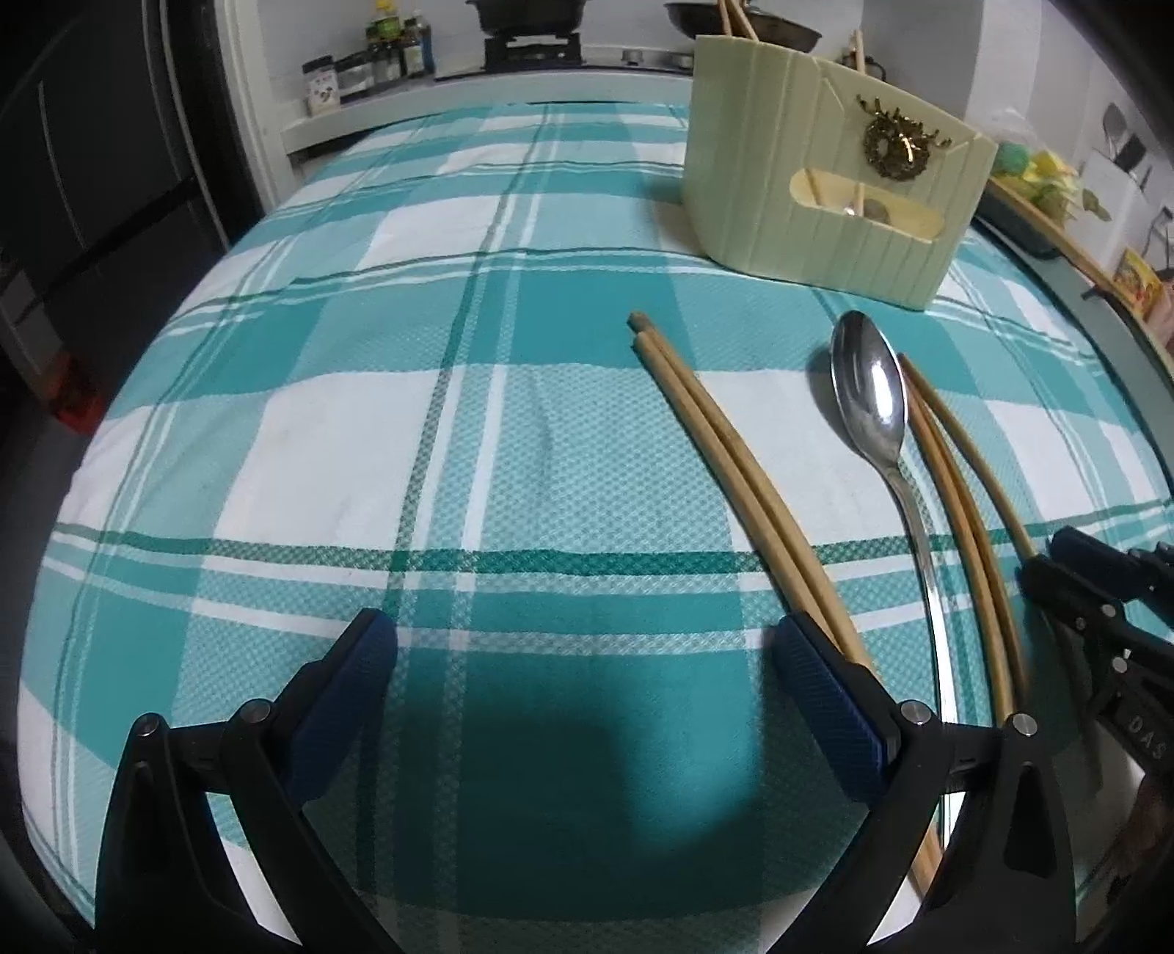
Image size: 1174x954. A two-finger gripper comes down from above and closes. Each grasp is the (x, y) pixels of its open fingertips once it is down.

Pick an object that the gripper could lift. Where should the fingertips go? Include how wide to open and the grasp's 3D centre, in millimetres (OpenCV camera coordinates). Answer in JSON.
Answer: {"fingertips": [[801, 385], [915, 404]], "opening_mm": 56, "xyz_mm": [108, -35, 148]}

